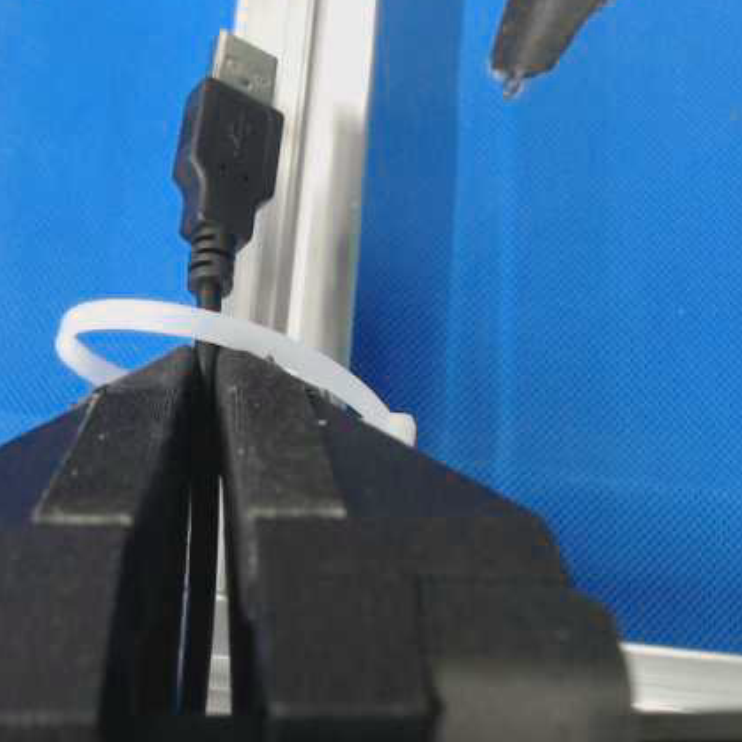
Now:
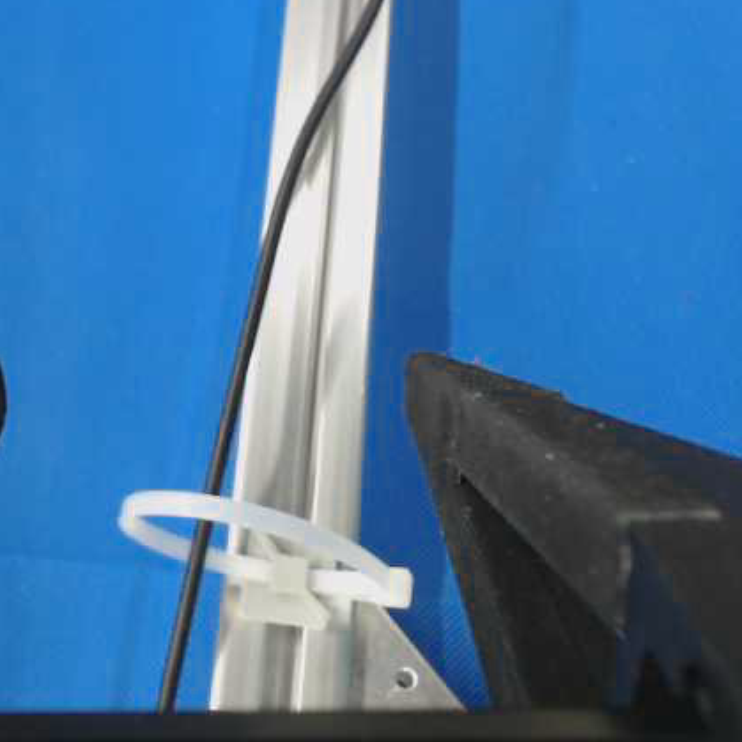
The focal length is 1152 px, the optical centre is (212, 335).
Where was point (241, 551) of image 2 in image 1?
hidden
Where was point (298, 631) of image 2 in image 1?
hidden
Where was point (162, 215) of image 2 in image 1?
[115, 6]
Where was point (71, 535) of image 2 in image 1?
[4, 377]
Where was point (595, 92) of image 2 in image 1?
out of view
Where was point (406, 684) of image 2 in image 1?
hidden
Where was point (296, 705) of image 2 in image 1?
hidden
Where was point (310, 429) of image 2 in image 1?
[290, 251]
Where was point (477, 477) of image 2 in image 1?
on the gripper
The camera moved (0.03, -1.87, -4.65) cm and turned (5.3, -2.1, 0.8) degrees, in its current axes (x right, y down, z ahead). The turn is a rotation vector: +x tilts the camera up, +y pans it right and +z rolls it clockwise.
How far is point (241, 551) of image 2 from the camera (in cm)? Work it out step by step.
In image 1: hidden, so can't triangulate
Estimated depth ≈ 25.8 cm
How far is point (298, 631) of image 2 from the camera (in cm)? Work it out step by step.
In image 1: hidden, so can't triangulate
Estimated depth ≈ 25.2 cm
